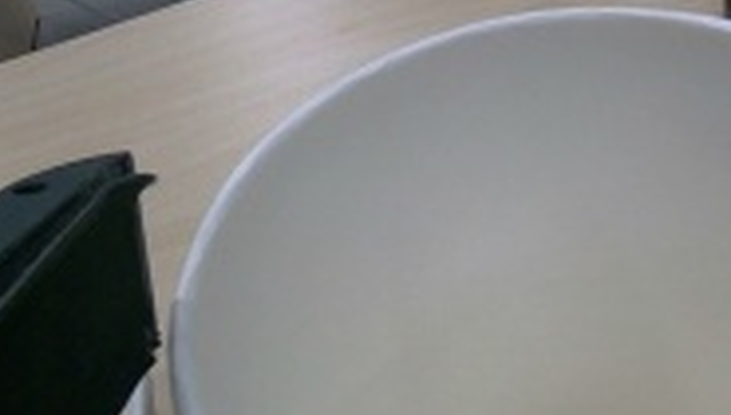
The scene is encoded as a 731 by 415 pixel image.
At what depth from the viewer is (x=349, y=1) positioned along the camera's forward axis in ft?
1.270

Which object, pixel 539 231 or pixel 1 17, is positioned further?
pixel 1 17

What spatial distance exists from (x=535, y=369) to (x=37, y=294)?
0.098 meters

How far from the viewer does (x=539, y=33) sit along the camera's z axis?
11.5cm

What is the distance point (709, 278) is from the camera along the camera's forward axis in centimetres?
12.4

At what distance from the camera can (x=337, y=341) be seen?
117mm

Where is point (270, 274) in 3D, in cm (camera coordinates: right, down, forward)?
(-1.1, 0.8, 10.5)

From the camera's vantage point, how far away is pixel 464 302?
137mm

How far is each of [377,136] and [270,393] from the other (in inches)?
1.36

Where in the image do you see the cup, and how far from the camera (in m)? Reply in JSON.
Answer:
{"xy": [578, 294], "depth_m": 0.141}

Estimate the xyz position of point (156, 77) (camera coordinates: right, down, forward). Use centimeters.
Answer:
(-8.8, -5.7, 38.1)

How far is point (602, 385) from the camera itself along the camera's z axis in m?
0.154

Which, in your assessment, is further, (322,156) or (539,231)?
(539,231)

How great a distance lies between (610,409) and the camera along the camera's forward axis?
15.8 cm

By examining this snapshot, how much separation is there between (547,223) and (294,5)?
288mm

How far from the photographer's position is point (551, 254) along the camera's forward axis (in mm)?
137

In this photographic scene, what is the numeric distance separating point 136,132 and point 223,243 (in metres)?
0.263

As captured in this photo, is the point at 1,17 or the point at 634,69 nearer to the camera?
the point at 634,69
